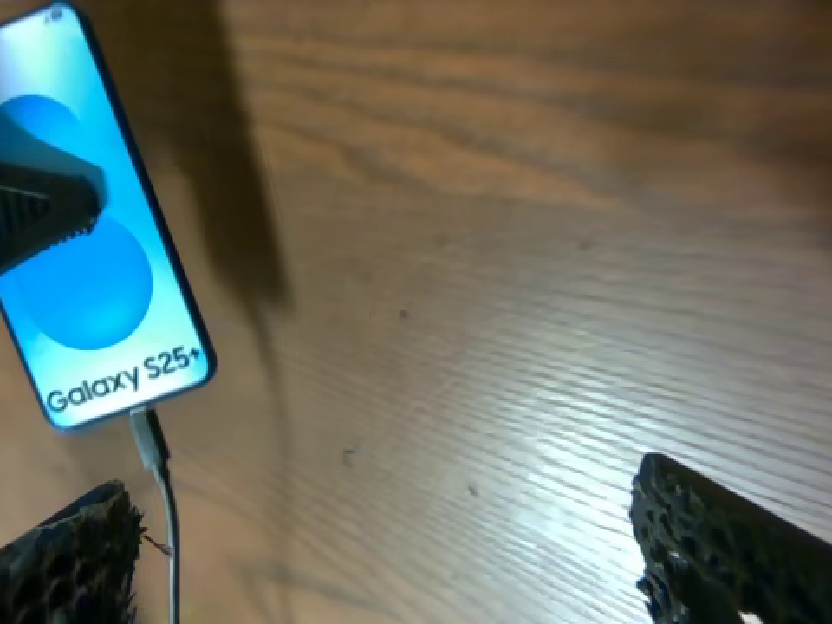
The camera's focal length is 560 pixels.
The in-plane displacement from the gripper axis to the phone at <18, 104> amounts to 0.132 meters to the left and 0.054 meters up.
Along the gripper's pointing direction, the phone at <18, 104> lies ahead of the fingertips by 0.150 meters.
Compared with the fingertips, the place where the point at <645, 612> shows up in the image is lower.
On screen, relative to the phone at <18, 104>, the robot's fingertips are lower.
